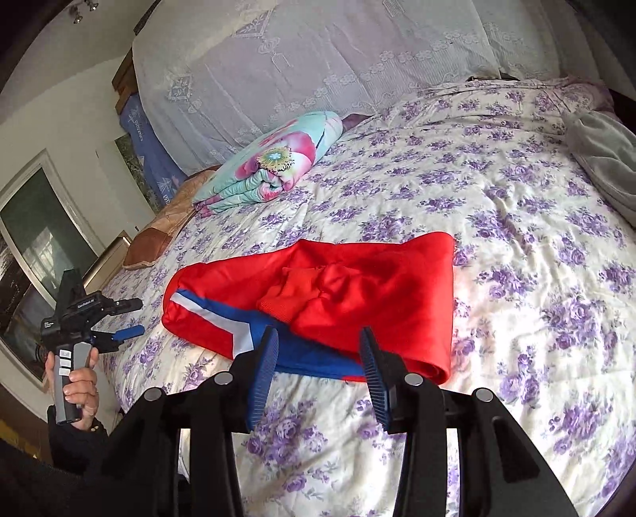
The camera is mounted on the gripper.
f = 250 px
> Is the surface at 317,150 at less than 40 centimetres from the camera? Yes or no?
no
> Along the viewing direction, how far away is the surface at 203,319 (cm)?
31.6 centimetres
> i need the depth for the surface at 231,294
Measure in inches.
13.4 inches
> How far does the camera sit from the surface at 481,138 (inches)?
16.2 inches
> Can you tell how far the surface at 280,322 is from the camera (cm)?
26.1 centimetres
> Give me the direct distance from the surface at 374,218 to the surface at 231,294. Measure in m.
0.242 metres
